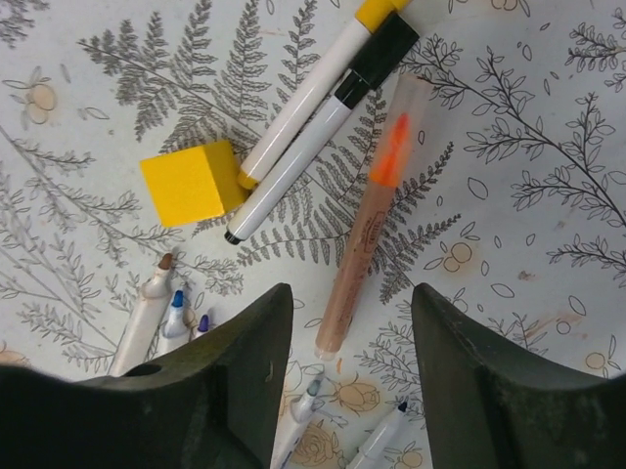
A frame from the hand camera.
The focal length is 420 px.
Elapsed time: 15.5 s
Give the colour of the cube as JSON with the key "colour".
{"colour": "yellow"}

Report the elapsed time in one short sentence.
The elapsed time is 15.5 s.

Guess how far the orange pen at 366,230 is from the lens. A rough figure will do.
162 millimetres

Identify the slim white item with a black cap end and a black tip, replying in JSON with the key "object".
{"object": "marker"}

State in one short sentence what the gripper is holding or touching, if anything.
The gripper does not appear to be holding anything.

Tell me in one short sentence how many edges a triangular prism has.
A triangular prism has nine edges.

